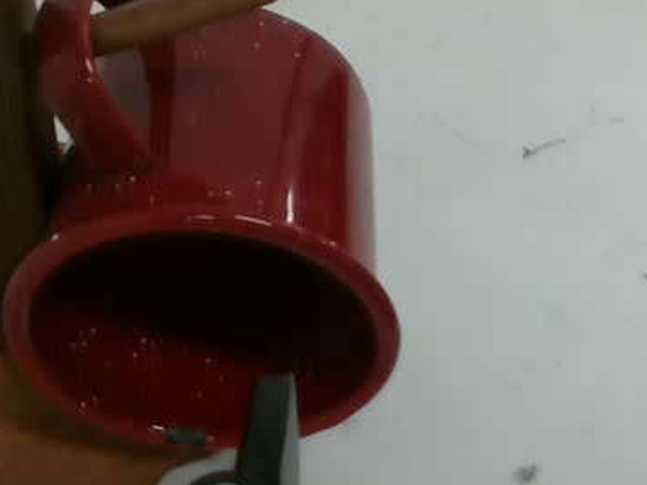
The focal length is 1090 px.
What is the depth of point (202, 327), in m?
0.340
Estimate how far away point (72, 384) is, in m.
0.303
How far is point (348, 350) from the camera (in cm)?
30.4
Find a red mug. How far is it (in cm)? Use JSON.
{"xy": [202, 265], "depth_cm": 35.3}
